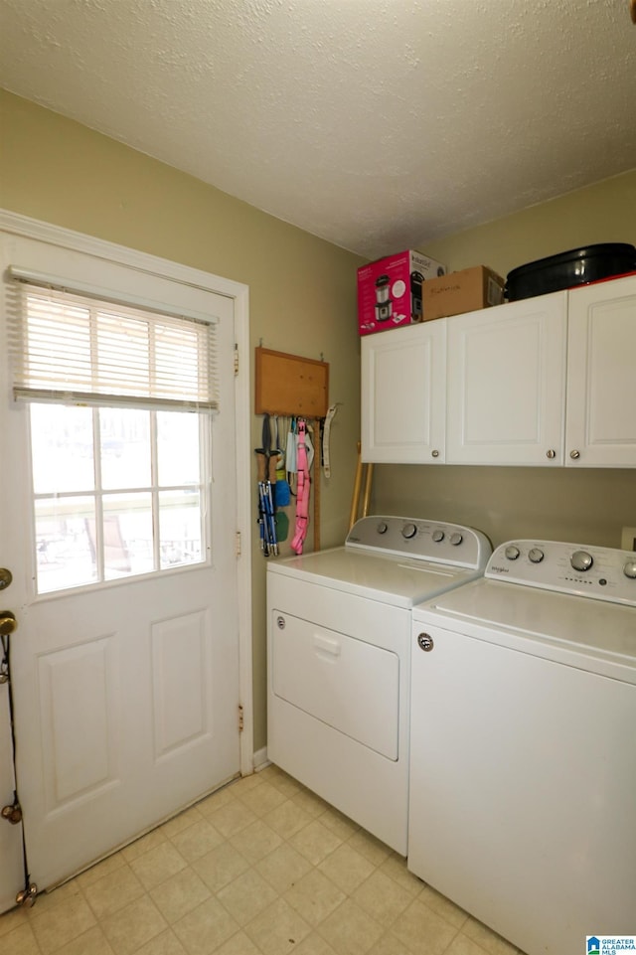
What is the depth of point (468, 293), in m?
1.827
